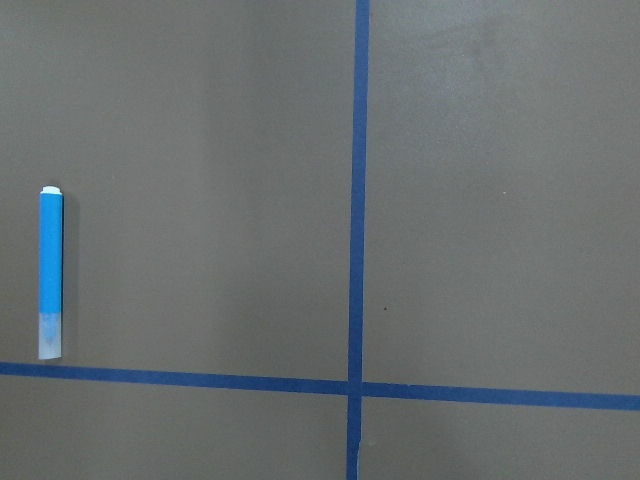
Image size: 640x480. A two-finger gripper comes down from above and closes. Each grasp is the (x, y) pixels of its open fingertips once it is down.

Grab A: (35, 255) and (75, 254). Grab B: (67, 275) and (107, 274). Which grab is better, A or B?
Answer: A

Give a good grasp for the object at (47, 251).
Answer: [[34, 272], [74, 273]]

